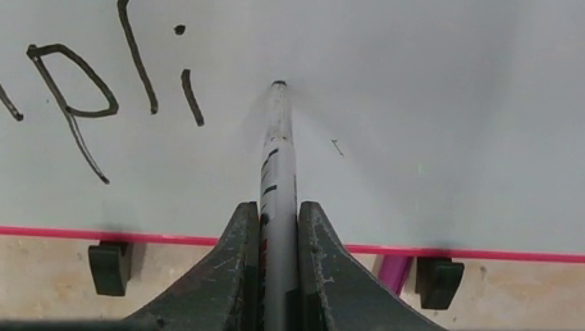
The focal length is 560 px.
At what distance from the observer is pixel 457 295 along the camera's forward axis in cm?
28.0

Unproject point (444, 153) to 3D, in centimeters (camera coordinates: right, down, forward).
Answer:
(5.9, -0.5, 21.2)

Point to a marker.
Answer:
(275, 146)

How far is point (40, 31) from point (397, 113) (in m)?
0.121

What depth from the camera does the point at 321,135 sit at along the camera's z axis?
0.672 ft

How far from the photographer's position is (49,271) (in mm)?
273

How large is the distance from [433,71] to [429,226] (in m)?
0.087

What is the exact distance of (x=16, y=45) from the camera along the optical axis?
17.3 cm

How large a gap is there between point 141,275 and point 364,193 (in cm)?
12.1

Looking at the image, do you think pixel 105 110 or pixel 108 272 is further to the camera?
pixel 108 272

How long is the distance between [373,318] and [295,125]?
132mm

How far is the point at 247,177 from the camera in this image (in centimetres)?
22.1

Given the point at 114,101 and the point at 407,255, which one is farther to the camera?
the point at 407,255

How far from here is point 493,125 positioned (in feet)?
0.659

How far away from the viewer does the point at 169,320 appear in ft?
0.233

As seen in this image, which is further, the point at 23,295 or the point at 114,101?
the point at 23,295

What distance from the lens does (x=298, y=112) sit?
0.642ft

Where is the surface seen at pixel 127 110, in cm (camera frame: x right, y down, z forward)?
(-5.8, -1.9, 19.4)
